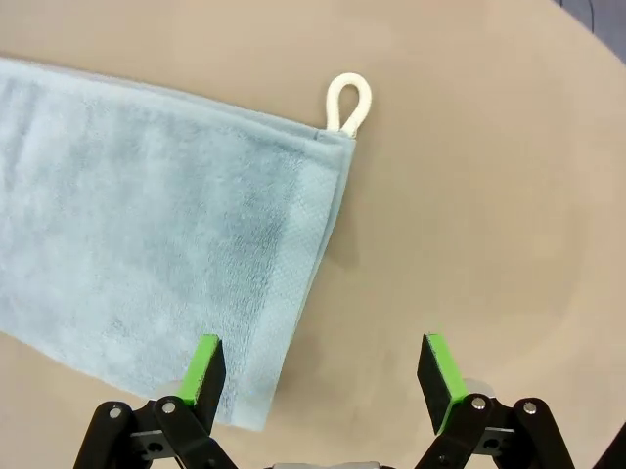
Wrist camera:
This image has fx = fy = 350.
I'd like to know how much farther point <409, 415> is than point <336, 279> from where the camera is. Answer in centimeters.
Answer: 3.0 cm
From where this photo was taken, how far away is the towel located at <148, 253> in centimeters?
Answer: 17.1 cm
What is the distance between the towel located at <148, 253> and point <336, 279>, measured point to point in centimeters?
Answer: 10.0 cm
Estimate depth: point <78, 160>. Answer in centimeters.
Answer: 15.5 cm
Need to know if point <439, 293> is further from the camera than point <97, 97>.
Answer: Yes
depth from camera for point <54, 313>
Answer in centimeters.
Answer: 17.5 cm
